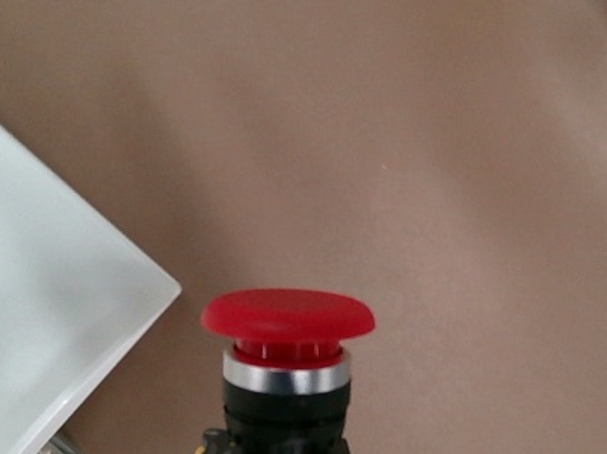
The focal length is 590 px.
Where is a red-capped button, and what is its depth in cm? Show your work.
Pixel: (280, 326)
Edge pixels: (207, 328), (373, 328)
Apparent size = 373 − 207 = 166 px
Actual size ≈ 3.8 cm
Depth = focal length × actual size / apparent size = 590 × 3.8 / 166 = 13.5 cm
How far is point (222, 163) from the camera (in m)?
0.473
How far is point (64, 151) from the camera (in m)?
0.469
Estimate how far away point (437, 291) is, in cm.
47.9
